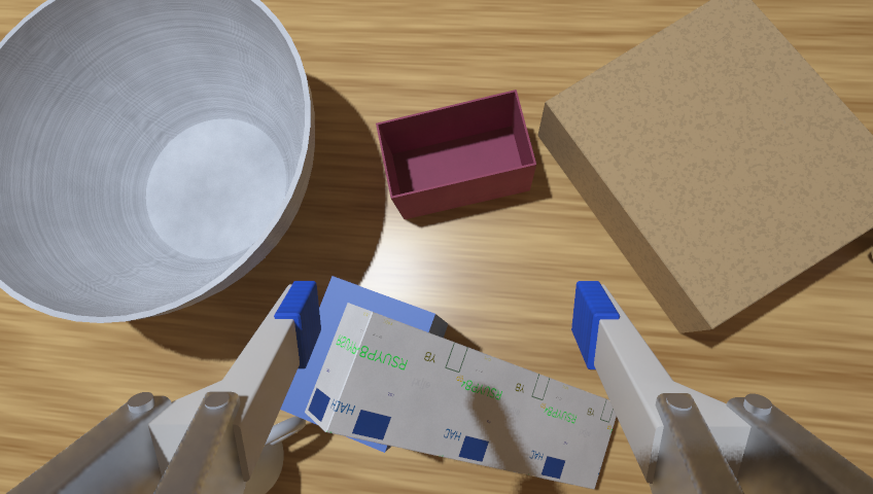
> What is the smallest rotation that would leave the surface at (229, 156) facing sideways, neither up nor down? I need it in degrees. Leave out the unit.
90
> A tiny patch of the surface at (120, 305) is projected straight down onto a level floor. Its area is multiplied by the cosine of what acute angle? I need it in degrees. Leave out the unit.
69
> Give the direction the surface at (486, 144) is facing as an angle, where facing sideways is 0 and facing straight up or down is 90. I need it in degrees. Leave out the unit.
90
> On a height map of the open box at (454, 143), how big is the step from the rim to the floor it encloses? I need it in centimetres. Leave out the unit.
6
